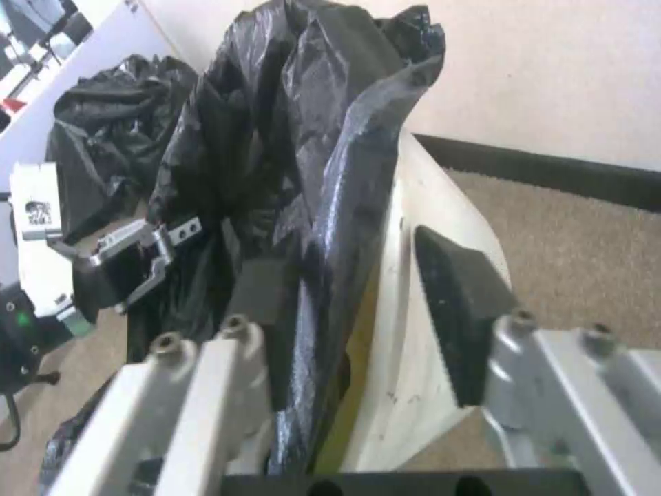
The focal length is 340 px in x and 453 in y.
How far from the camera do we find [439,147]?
686mm

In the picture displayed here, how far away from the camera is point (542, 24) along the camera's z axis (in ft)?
1.367

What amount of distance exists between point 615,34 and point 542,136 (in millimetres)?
159

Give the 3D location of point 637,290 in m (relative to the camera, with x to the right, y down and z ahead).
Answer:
(0.415, 0.044, 0.452)

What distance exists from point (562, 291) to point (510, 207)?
0.486 ft

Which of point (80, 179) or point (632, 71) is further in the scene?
point (80, 179)

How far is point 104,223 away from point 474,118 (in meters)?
0.922

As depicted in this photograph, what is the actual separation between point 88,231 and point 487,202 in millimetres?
959

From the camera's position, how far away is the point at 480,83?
528mm

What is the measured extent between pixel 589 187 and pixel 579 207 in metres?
0.026

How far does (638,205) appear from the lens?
491 millimetres

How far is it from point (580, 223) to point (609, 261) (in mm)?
60

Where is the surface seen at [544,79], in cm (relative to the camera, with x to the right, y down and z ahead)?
(29.7, -17.6, 46.5)

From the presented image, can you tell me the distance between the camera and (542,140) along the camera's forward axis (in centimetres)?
53.7

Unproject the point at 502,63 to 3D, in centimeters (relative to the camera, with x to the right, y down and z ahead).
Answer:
(24.6, -20.0, 48.3)

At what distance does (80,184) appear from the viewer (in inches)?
33.75

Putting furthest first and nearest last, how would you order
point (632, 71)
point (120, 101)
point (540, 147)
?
point (120, 101) > point (540, 147) > point (632, 71)

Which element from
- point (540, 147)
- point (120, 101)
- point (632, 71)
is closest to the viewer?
point (632, 71)

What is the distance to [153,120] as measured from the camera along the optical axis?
880 mm

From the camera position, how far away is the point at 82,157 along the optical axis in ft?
2.779

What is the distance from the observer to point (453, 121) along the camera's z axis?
61.8 cm

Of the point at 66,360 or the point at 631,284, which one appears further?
the point at 66,360

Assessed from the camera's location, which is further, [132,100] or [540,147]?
[132,100]
